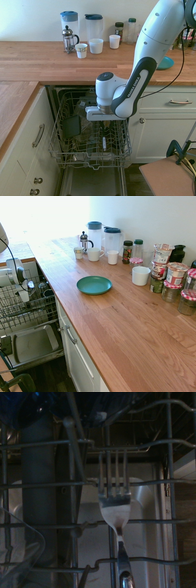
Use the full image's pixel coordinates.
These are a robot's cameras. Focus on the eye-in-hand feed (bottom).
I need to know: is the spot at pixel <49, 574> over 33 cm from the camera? no
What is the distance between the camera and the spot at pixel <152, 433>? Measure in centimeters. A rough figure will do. about 57 cm
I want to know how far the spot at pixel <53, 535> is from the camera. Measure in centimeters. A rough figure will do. about 20 cm
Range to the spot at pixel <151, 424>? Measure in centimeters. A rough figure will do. about 57 cm
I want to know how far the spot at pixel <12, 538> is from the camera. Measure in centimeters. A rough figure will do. about 19 cm
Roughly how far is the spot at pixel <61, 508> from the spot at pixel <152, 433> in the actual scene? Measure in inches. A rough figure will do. about 16 in
